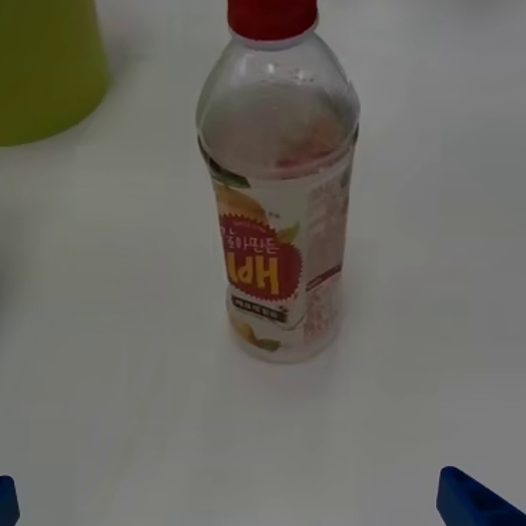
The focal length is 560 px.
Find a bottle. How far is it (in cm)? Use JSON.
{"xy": [275, 151], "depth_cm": 21.3}
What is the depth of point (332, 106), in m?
0.210
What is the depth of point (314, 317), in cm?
30.6
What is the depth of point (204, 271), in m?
0.378
